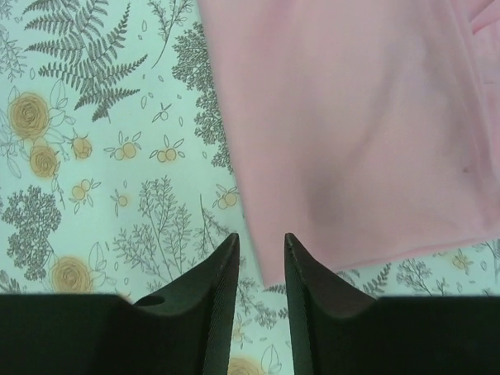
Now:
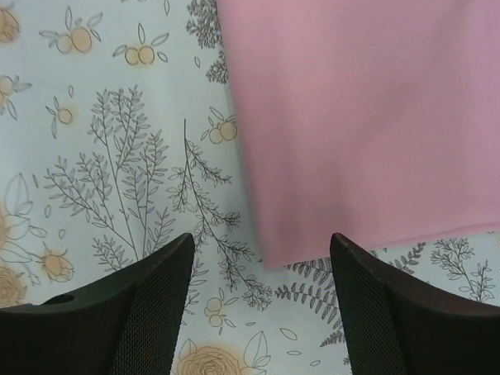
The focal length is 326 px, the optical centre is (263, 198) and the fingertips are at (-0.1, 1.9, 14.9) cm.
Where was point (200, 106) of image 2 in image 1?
[209, 184]
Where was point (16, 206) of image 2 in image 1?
[96, 264]
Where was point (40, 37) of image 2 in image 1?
[104, 152]
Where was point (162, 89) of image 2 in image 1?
[183, 176]
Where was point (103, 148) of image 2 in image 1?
[148, 219]
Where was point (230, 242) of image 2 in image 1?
[241, 278]
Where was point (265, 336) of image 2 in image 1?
[275, 348]
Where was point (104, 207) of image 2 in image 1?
[152, 260]
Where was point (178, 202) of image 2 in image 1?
[202, 252]
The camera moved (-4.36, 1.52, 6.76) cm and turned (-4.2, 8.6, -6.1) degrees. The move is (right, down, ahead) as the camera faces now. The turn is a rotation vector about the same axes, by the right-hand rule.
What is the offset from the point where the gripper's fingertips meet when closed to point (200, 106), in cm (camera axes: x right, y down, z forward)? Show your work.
In image 1: (209, 184)
Lens distortion: small
With the camera's turn undone = (209, 184) rotated by (4.2, -8.6, 6.1) degrees = (160, 150)
Disparity in y = 150 - 106 = 44 px
Pixels from centre = 150 - 198 = -48 px
Depth = (focal length × move down - pixels from centre × move ahead) / disparity = (326 × 1.52 - (-48) × 6.76) / 44 = (495.52 - (-324.48)) / 44 = 820 / 44 = 18.6 cm
Right of the camera = (x - centre x) × depth / focal length = (200 - 263) × 18.6 / 326 = -3.6 cm
Down from the camera = (y - centre y) × depth / focal length = (106 - 198) × 18.6 / 326 = -5.2 cm
From the fingertips = (right, down, depth) - fingertips = (-3.6, -5.2, 18.6) - (-0.1, 1.9, 14.9) = (-3.5, -7.1, 3.7) cm
If I closed now, would that point be between the fingertips? no
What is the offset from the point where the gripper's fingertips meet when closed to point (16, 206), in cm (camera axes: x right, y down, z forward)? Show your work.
In image 1: (96, 264)
Lens distortion: small, but the point shifts too little to triangulate reliably
Depth ≈ 19.1 cm
Right of the camera ≈ -14.7 cm
Down from the camera ≈ 0.5 cm
From the fingertips = (right, down, depth) - fingertips = (-14.7, 0.5, 19.1) - (-0.1, 1.9, 14.9) = (-14.6, -1.4, 4.2) cm
If I closed now, would that point be between the fingertips? no
